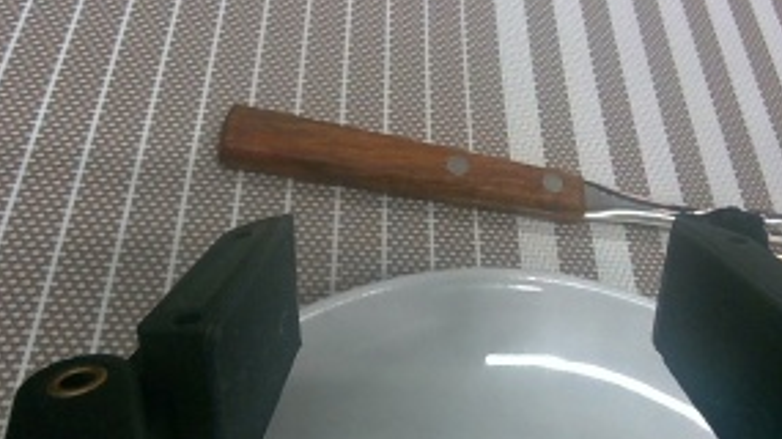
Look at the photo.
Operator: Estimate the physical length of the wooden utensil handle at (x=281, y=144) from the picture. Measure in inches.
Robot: 3.9
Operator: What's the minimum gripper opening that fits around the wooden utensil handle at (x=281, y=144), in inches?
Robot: 0.6
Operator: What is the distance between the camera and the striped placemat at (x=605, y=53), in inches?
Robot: 8.2
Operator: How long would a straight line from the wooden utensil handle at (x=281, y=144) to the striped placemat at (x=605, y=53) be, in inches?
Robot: 4.8
